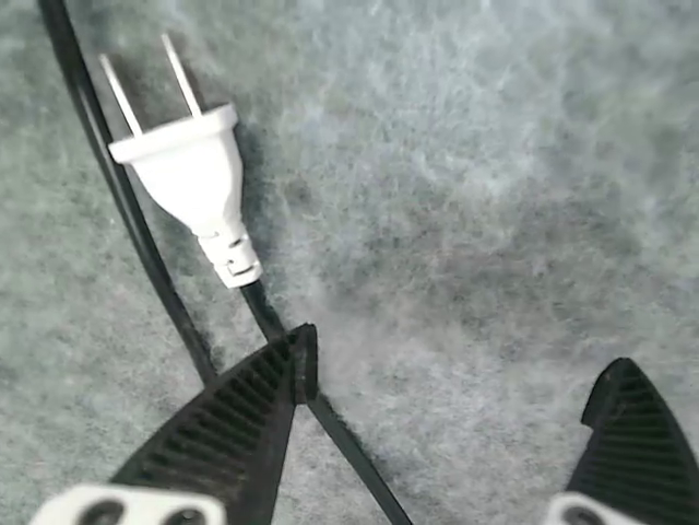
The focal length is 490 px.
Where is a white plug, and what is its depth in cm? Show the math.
Pixel: (186, 159)
Edge pixels: (150, 193), (236, 117)
Apparent size = √((236 − 150)² + (193 − 117)²) = 115 px
True size ≈ 2.3 cm
Depth = focal length × true size ÷ apparent size = 490 × 2.3 ÷ 115 = 9.8 cm
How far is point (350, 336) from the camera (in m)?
0.128
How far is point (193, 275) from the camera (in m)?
0.120
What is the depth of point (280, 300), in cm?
12.3
